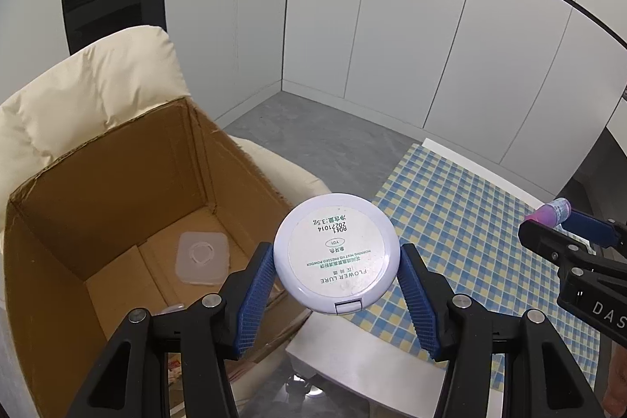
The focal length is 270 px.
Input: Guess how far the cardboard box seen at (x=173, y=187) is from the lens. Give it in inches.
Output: Approx. 14.2 inches
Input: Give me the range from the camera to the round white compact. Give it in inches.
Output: Approx. 4.4 inches
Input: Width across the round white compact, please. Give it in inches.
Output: Approx. 2.2 inches
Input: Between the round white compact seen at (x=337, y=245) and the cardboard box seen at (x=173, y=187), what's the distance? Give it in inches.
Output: Approx. 13.9 inches
